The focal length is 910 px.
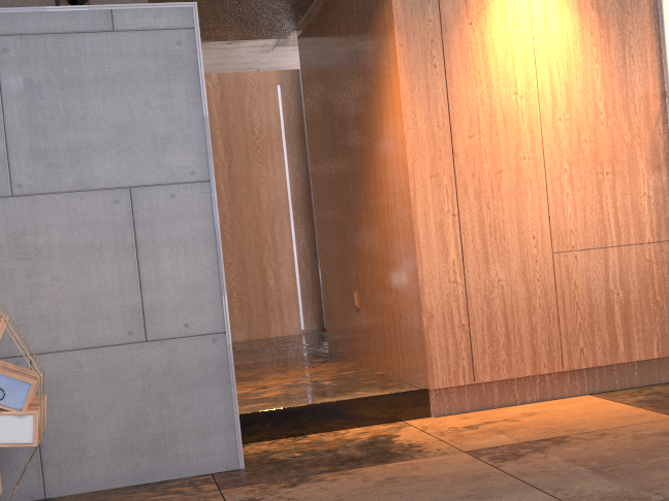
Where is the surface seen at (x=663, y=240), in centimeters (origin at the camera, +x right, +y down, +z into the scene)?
(190, -6, 528)

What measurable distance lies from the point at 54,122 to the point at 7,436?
1455 millimetres

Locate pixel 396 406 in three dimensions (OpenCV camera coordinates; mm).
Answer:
(340, 849, 4936)

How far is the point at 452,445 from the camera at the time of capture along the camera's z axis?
4227 mm

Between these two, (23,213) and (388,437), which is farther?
(388,437)

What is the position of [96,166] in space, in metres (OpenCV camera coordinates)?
(-1.05, -0.37, 4.07)

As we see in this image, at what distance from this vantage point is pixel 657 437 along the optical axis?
3985mm

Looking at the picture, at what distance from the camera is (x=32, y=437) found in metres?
3.27

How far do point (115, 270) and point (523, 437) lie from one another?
6.66 feet

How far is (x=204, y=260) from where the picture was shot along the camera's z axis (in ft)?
13.7

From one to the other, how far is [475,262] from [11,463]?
2.56 m

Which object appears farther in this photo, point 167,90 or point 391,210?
point 391,210

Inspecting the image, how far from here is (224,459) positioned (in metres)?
4.16

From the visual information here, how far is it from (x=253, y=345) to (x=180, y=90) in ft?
15.1

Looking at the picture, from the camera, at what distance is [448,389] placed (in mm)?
5005

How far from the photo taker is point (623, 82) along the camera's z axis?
5.24 m

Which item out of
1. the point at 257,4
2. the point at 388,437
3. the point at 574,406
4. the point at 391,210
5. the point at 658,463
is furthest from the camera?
the point at 257,4

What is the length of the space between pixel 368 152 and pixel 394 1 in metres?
1.02

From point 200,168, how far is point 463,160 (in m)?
1.55

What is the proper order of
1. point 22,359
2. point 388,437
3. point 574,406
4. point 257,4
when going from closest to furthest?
point 22,359 < point 388,437 < point 574,406 < point 257,4

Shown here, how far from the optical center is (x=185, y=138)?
4161mm

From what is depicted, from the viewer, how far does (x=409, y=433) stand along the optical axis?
15.1 ft
